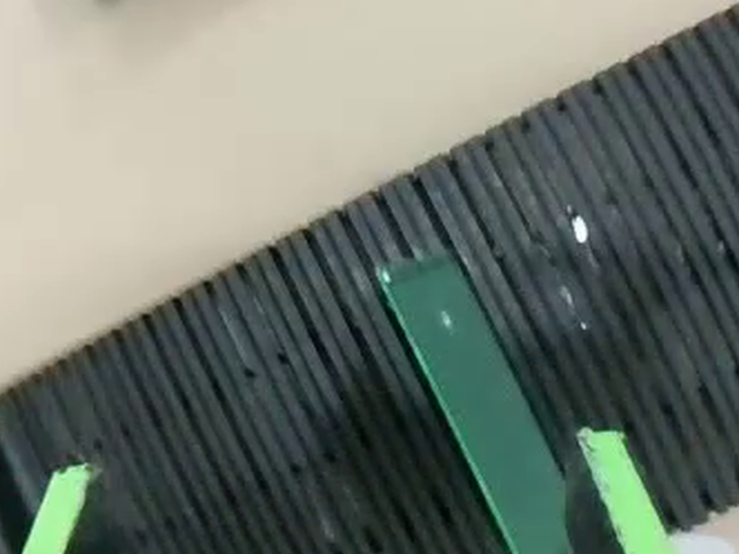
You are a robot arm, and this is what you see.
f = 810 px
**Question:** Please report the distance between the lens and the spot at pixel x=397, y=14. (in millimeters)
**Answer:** 332 mm

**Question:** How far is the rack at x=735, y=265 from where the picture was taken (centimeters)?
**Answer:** 28.9 cm

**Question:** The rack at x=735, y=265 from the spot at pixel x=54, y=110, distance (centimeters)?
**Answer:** 31.2 cm

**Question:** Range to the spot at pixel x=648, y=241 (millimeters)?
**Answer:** 293 mm

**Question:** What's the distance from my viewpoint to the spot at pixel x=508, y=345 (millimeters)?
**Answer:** 304 mm

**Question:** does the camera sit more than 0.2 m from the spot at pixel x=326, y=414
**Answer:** Yes

